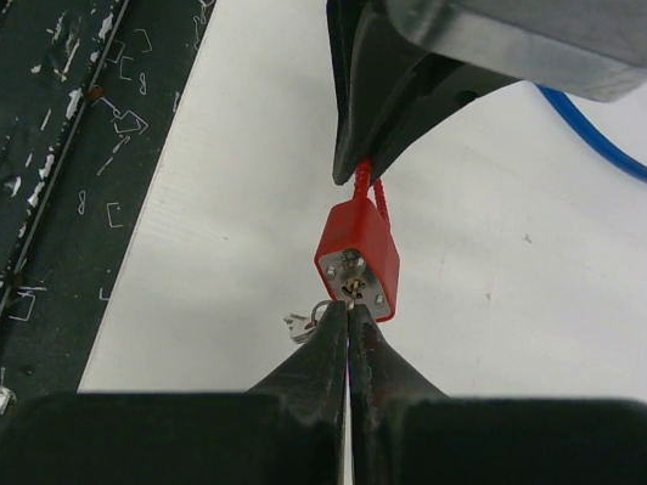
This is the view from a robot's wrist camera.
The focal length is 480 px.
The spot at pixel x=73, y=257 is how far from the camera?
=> about 25.3cm
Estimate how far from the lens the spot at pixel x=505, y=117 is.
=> about 36.8cm
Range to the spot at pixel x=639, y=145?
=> about 43.6cm
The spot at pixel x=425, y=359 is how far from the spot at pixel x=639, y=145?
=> about 31.5cm
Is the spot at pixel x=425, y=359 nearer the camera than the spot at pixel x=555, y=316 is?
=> yes
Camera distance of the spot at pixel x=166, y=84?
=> about 28.3cm
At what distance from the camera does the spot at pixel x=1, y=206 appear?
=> about 22.7cm
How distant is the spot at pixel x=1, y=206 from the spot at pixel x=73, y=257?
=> about 4.0cm
